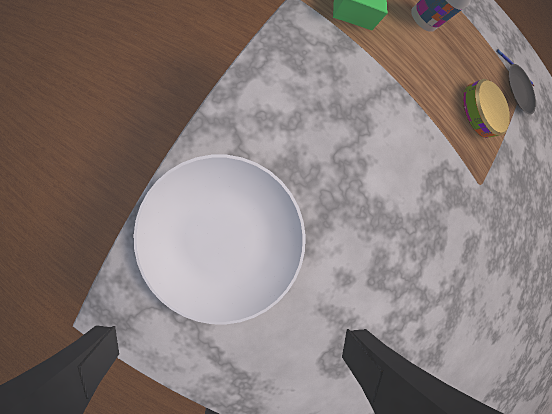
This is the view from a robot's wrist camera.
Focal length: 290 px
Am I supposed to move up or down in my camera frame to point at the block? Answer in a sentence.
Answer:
The gripper, to aim squarely at the block, must move in the image up.
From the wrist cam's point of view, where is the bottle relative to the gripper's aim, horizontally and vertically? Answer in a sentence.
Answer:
The sideways and vertical offset from the gripper's axis to the bottle is 26.8 cm to the right and 30.5 cm up.
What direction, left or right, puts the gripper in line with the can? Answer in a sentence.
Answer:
Compared with the jaws, the can is off to the right.
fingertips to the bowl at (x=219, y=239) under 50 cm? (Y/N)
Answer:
Y
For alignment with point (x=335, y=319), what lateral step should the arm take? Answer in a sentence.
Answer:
The horizontal offset in the image from the tool tip to point (x=335, y=319) is 12.5 cm to the right.
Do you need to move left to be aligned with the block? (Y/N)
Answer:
N
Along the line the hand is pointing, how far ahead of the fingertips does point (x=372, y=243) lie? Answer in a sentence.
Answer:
The forward offset of point (x=372, y=243) from the gripper's fingertips along the gripper's pointing direction is 22.9 cm.
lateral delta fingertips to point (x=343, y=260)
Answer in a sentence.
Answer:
The horizontal offset in the image from the tool tip to point (x=343, y=260) is 12.9 cm to the right.
